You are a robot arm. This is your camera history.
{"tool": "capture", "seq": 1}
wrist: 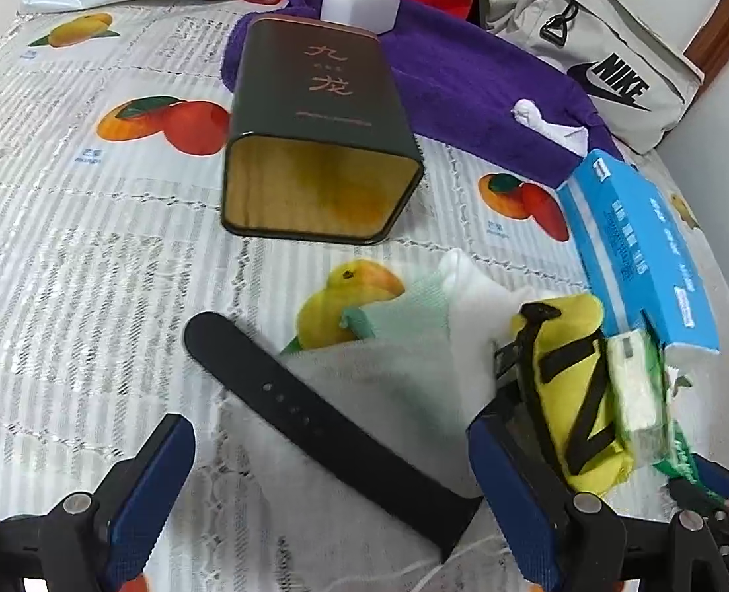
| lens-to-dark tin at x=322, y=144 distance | 14.3 centimeters |
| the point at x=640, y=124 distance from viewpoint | 42.9 centimeters |
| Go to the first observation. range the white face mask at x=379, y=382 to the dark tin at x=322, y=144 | 9.6 centimeters |
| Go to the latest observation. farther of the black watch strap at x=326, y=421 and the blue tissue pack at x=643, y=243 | the blue tissue pack |
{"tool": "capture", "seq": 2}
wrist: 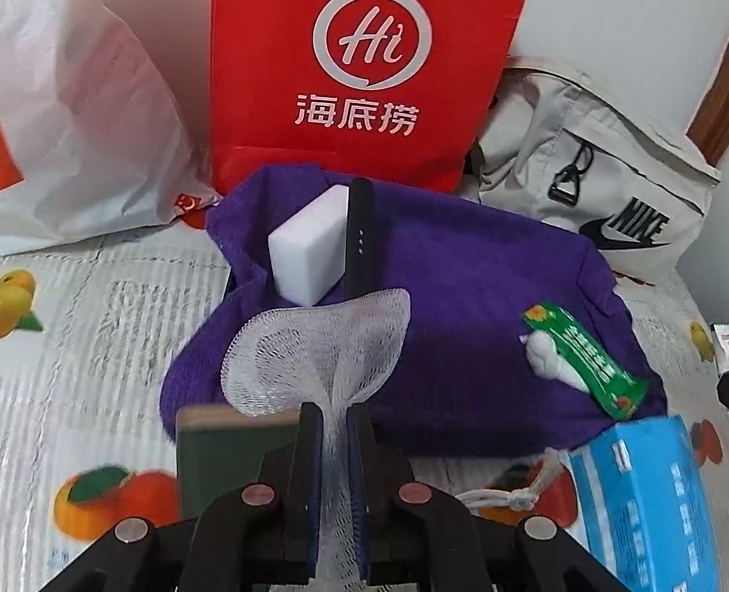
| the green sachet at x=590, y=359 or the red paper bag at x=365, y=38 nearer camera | the red paper bag |
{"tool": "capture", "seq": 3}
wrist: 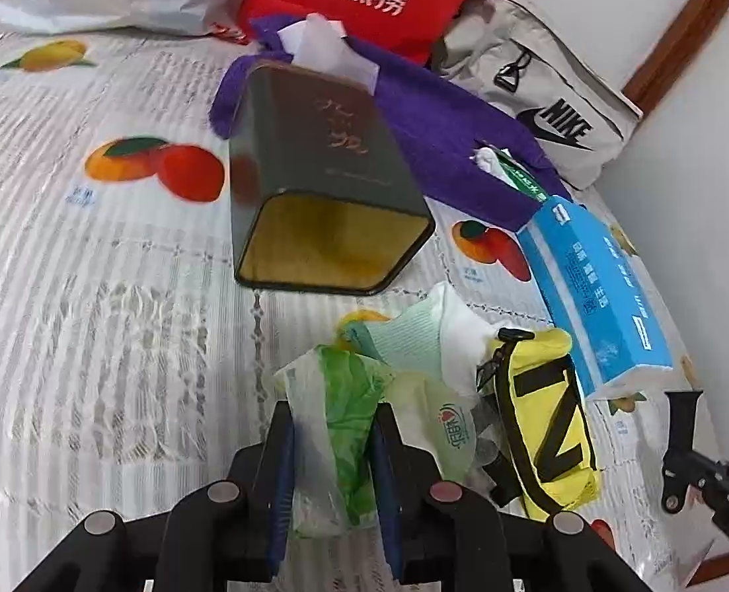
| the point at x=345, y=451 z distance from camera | 10.2 centimeters |
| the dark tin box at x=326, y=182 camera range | 15.4 centimeters |
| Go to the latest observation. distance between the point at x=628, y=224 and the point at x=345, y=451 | 83.0 centimeters |
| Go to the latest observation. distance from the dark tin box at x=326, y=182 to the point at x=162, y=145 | 13.1 centimeters |
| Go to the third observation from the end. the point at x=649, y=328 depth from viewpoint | 17.9 centimeters |
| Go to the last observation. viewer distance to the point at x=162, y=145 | 21.3 centimeters |
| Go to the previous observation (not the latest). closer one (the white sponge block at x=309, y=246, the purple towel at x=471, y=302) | the white sponge block |
